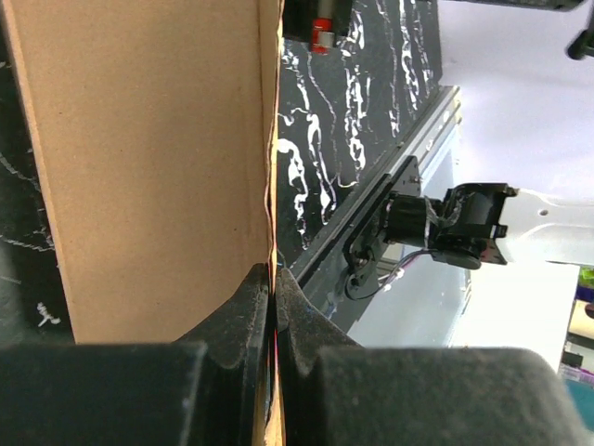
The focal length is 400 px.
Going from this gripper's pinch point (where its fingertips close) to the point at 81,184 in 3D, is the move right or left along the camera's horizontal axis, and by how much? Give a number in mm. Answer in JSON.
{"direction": "left", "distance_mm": 85}

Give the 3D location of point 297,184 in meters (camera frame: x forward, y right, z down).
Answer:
(0.367, 0.000, -0.035)

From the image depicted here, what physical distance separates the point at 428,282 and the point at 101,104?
26.06 inches

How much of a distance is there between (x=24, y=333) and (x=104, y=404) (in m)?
0.21

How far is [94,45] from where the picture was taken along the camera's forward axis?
6.17 inches

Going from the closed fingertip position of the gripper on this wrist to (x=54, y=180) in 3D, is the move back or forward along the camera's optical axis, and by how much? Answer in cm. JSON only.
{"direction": "forward", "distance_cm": 2.4}

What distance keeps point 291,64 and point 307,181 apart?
10.4 centimetres

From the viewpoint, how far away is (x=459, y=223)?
17.36 inches

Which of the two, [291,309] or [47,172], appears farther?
[47,172]

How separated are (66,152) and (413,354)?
17.8 cm

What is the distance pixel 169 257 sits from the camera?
0.17 meters

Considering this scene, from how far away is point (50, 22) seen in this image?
160mm

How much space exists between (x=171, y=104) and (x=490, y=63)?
600 mm

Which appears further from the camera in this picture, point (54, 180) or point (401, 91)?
point (401, 91)

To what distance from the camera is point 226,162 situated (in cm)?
16.1

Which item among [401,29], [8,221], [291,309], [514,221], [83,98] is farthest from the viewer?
[401,29]

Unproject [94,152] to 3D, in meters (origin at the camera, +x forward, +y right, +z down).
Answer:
(0.167, -0.087, -0.030)

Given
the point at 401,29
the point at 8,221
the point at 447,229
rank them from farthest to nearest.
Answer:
the point at 401,29
the point at 447,229
the point at 8,221

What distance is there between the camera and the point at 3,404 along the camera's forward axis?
0.03m

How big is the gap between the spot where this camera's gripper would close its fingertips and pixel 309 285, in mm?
272

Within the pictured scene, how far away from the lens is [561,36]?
0.55 metres

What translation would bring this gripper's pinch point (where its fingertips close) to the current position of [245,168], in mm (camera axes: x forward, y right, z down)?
(9, -11, -40)

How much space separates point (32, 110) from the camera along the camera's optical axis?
16.9cm

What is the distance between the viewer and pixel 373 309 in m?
0.55

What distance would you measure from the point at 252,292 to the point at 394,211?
412 millimetres

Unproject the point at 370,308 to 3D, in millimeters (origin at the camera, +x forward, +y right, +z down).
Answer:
(541, 98, 115)
